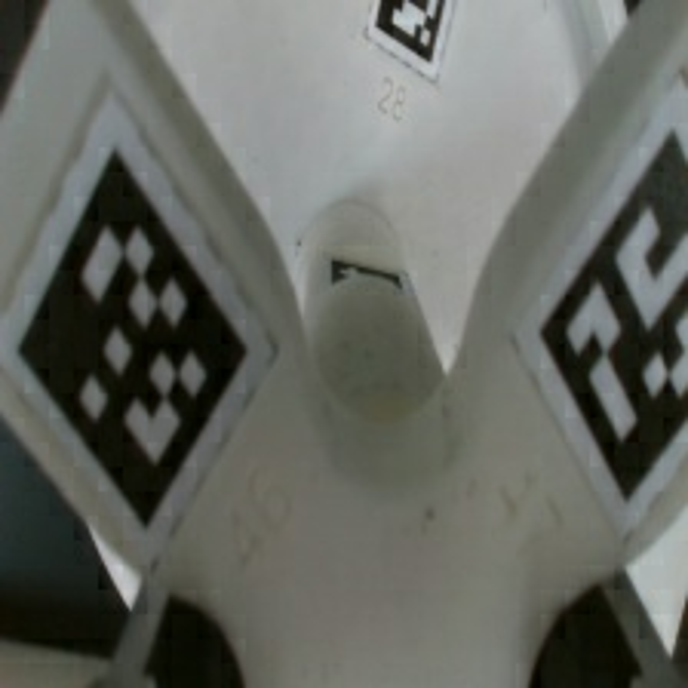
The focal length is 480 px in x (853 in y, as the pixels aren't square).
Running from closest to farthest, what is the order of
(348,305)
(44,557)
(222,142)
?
(348,305) < (222,142) < (44,557)

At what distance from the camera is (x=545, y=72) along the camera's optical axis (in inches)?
6.48

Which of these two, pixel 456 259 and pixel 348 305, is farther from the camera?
pixel 456 259

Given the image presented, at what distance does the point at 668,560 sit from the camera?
17.3 centimetres

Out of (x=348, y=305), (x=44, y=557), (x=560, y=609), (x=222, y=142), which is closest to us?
(x=560, y=609)

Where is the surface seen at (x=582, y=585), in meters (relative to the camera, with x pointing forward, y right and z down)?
(0.068, 0.032, 0.019)

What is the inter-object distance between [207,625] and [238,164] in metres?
0.113

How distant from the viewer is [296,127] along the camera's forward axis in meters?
0.163

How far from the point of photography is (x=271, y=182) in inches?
6.54

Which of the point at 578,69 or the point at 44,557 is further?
the point at 44,557

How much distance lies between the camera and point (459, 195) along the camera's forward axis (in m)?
0.171

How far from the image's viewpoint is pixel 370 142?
6.52 inches

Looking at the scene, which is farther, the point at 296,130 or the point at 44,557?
the point at 44,557

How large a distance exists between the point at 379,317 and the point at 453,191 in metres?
0.077

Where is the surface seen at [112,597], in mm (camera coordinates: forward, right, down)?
(194, -94, 58)

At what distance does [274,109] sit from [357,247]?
0.039 m

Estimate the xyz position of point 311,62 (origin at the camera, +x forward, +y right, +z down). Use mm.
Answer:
(159, -12, -51)

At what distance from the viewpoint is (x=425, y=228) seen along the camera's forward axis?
0.173 meters

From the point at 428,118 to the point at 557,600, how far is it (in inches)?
4.55

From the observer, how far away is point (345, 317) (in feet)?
0.347

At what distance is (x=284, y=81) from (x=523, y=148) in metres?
0.083

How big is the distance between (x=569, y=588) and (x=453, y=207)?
0.114m

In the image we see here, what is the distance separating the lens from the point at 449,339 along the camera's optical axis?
18.1 centimetres
